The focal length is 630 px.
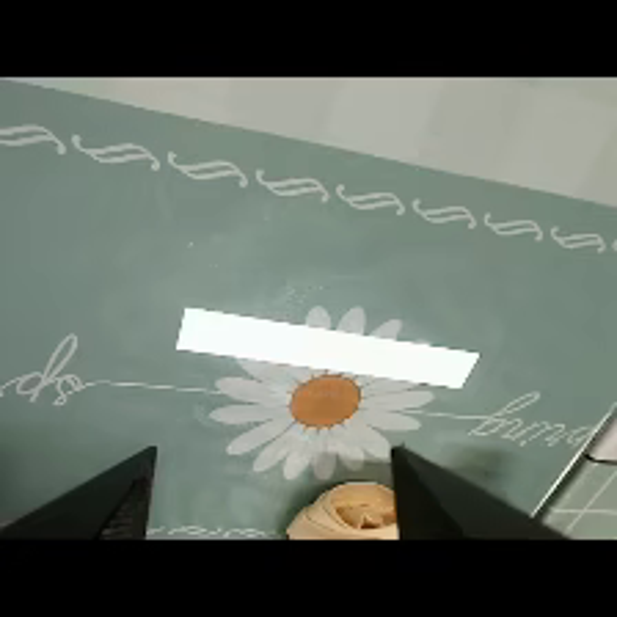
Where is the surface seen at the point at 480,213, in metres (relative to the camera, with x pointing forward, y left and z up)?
(0.293, -0.099, 0.061)

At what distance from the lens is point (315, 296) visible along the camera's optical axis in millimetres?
303

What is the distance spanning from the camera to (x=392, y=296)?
31.1 cm

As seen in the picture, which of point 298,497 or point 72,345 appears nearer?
point 72,345

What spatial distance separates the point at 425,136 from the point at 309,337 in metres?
0.108

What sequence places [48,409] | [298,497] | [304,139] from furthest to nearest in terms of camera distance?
[298,497] > [48,409] > [304,139]

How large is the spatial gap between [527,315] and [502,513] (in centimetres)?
21.5

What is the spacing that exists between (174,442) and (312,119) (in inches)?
7.18

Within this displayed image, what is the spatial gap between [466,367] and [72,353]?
0.208m

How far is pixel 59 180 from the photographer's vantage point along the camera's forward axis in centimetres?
24.8

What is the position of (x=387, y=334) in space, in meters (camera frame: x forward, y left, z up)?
(0.325, -0.061, 0.005)

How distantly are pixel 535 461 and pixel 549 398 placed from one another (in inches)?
2.16

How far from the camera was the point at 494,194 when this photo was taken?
0.947ft

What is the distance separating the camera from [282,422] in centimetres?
34.8

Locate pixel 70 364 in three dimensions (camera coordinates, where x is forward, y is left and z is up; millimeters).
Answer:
(301, 94, -10)

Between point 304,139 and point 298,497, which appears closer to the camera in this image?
point 304,139

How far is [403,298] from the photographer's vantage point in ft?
1.028

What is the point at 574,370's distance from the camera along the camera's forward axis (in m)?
0.366

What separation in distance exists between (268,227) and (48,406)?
142 mm

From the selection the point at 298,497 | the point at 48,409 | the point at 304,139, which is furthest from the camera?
the point at 298,497

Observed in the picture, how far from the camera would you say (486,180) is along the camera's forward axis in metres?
0.283

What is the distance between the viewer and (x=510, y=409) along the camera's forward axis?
14.75 inches
